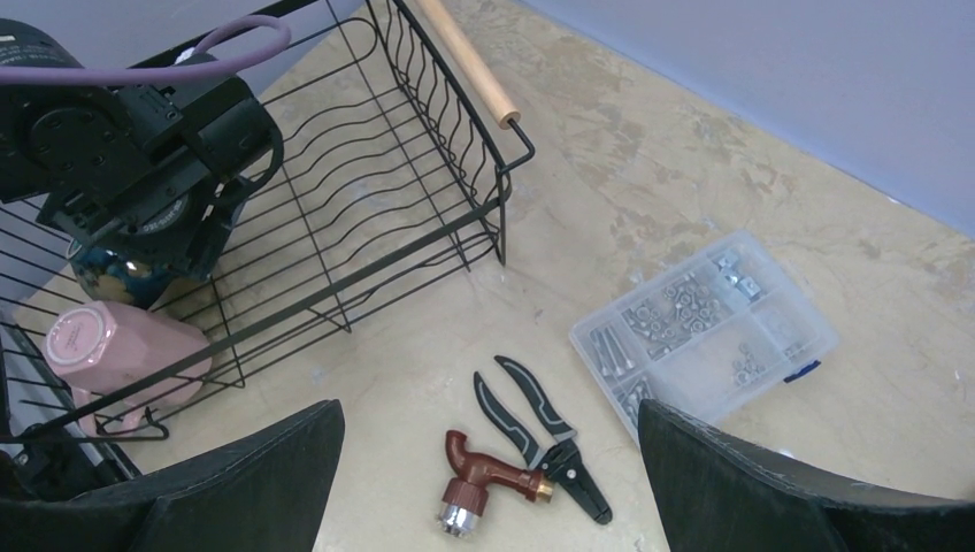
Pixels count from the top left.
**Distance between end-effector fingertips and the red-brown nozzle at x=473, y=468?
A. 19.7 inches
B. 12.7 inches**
B. 12.7 inches

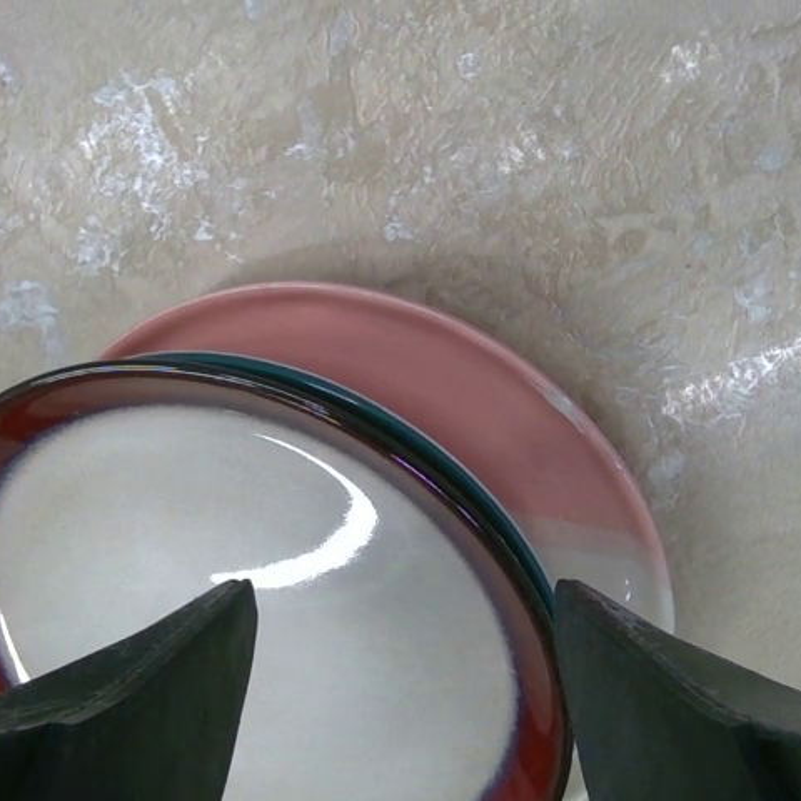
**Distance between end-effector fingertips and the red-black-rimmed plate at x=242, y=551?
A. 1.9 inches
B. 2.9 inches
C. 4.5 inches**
B. 2.9 inches

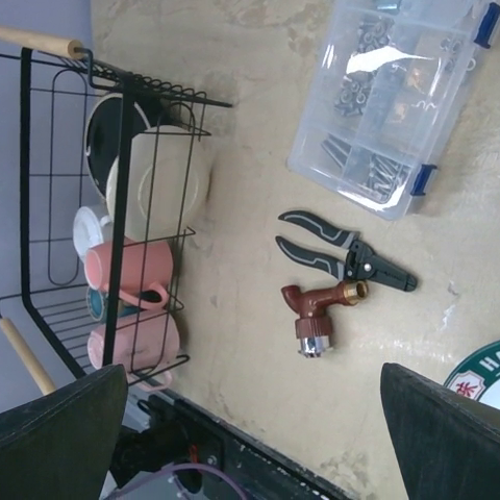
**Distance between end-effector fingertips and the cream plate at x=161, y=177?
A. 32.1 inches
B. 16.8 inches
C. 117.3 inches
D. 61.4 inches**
B. 16.8 inches

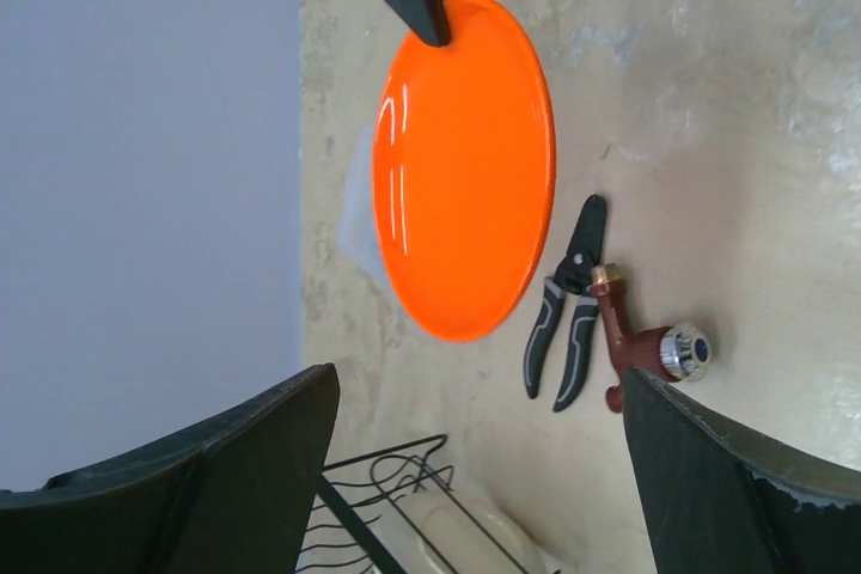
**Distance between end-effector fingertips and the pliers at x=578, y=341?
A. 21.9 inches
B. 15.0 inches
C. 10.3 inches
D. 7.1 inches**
C. 10.3 inches

